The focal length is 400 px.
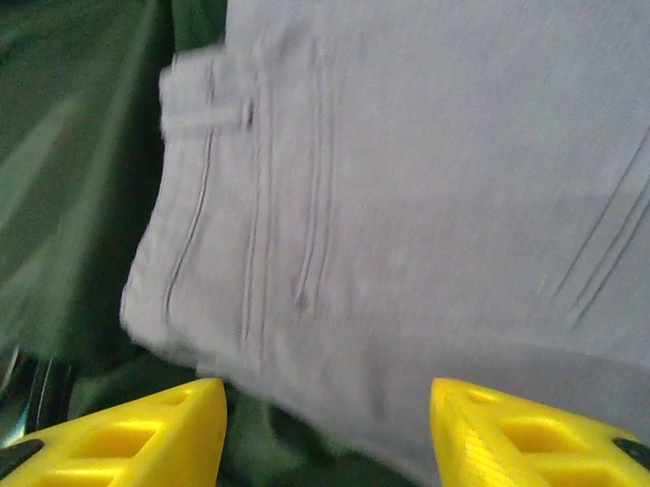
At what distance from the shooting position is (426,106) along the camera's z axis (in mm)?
163

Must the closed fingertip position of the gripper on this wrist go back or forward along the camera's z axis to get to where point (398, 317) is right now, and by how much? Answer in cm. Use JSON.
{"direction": "forward", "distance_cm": 6.6}

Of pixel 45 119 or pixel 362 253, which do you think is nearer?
pixel 362 253

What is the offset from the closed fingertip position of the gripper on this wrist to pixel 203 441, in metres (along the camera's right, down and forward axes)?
(-0.025, 0.003, -0.015)

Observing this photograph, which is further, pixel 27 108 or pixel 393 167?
pixel 27 108

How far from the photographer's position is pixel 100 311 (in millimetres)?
232

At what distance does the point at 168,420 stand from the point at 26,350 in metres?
0.212

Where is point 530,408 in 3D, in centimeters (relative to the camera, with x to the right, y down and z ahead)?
(3.8, 3.0, 7.4)

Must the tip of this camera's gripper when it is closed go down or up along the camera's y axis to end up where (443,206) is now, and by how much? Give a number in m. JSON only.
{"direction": "up", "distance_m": 0.052}

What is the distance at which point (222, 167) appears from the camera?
0.204 metres

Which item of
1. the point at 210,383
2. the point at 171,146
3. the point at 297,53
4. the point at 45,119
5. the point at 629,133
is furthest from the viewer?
the point at 45,119

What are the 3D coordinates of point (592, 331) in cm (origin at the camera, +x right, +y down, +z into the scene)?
(8.9, 2.8, 13.2)

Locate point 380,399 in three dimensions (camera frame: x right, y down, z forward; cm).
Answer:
(2.2, 6.1, 16.1)

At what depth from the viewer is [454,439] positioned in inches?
3.08

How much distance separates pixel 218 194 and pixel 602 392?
7.02 inches

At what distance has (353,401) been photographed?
0.548 ft

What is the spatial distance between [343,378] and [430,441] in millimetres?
41

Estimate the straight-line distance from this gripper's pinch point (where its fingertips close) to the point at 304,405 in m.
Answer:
0.101

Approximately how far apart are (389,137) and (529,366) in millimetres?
104

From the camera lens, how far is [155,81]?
24.8 centimetres

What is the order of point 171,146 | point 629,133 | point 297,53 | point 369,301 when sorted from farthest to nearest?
1. point 171,146
2. point 297,53
3. point 369,301
4. point 629,133

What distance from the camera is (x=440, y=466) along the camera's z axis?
89 millimetres

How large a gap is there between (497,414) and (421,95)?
0.433 ft

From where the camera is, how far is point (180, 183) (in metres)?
0.214

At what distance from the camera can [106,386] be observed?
229mm

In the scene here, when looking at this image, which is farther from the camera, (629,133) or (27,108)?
(27,108)

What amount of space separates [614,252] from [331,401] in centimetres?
12.1
